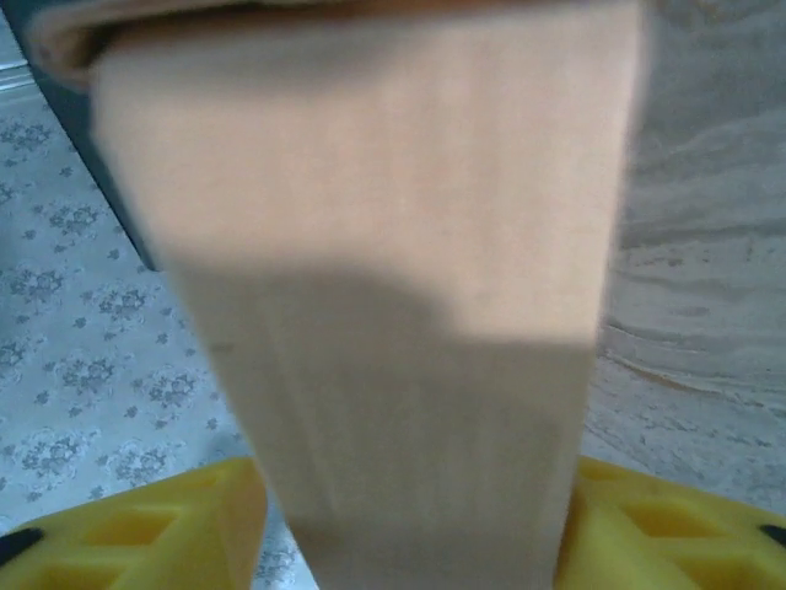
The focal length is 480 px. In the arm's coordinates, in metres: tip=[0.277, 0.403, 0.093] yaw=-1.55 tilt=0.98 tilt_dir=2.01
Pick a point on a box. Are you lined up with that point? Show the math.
Box: at (369, 247)
Spot straight below the gripper: (621, 312)
Error right in the image ≈ 0.001 m
Error up in the image ≈ 0.061 m
Image right, in the arm's axes = (cos(yaw), sin(yaw)) = (cos(-1.55), sin(-1.55)) = (0.021, -1.000)
Image up, in the arm's axes = (-sin(yaw), cos(yaw)) = (1.000, 0.021)
Move = error right × image right + error up × image up = 0.001 × (0.021, -1.000) + 0.061 × (1.000, 0.021) = (0.061, 0.000) m
Goal = tip + move = (0.277, 0.403) + (0.061, 0.000) = (0.338, 0.403) m
Length of the move = √(0.061² + 0.000²) = 0.061 m
Lined up (within 0.02 m)? 0.061 ≥ 0.02, so no
